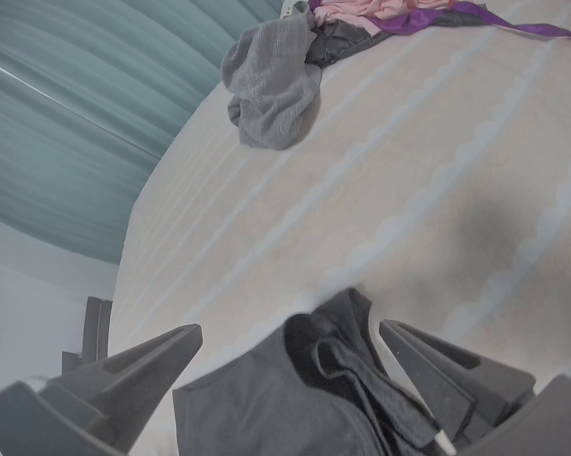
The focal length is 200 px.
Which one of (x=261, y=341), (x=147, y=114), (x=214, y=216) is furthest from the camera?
(x=147, y=114)

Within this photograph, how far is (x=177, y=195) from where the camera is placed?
47.8cm

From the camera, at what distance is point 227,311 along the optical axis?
204 millimetres

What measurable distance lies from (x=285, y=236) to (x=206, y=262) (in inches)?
5.60

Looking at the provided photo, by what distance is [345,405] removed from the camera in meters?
0.094

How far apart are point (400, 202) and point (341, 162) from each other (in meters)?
0.071

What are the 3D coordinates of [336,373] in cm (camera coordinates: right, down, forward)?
(3.3, 9.4, 10.6)

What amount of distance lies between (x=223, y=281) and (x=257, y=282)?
0.061 metres

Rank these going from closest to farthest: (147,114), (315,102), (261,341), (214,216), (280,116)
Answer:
(261,341), (280,116), (315,102), (214,216), (147,114)

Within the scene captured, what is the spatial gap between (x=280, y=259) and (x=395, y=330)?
4.91 inches

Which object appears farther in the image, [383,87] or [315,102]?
[315,102]

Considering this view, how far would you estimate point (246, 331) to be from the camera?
0.584ft

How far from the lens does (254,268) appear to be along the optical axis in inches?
7.93

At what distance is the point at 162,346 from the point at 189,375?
9.00 inches

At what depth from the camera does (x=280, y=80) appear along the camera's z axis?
0.208 metres

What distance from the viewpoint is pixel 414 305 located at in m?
0.105

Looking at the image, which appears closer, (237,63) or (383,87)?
(383,87)

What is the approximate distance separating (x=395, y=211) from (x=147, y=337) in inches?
19.62

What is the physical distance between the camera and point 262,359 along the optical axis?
14.4cm

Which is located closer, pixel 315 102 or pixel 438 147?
pixel 438 147

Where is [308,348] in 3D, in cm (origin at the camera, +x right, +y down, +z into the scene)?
(1.6, 8.5, 12.4)

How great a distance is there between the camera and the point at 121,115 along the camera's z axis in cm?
95.7

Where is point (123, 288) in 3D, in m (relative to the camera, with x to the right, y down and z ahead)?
(-0.660, 0.244, 0.635)
